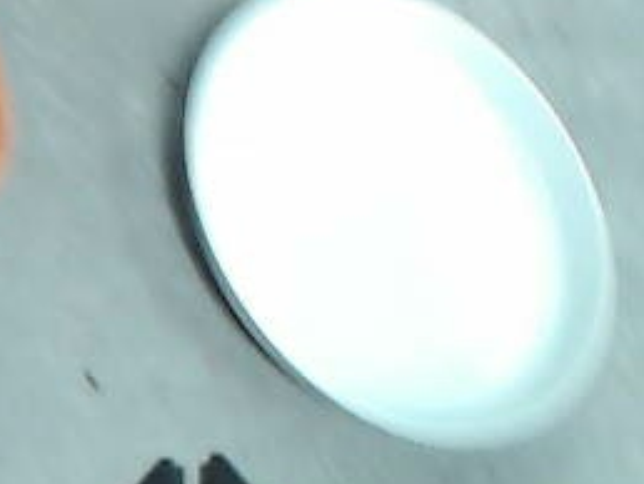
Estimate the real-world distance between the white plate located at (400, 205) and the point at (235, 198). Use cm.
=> I'd say 7.4 cm.
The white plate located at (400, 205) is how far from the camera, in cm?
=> Roughly 44.3 cm from the viewpoint.
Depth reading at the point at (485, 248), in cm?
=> That's 45.8 cm.
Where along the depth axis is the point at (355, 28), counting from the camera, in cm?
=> Roughly 45.9 cm from the viewpoint.
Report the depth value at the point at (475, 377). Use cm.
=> It's roughly 43.0 cm from the lens.
